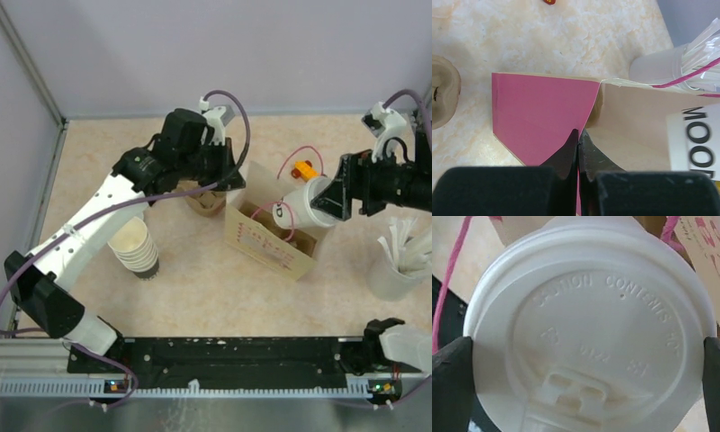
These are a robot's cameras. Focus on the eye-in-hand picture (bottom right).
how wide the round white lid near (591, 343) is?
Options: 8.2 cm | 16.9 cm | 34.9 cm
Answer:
8.2 cm
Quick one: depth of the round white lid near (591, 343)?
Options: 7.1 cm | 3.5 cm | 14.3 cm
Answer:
14.3 cm
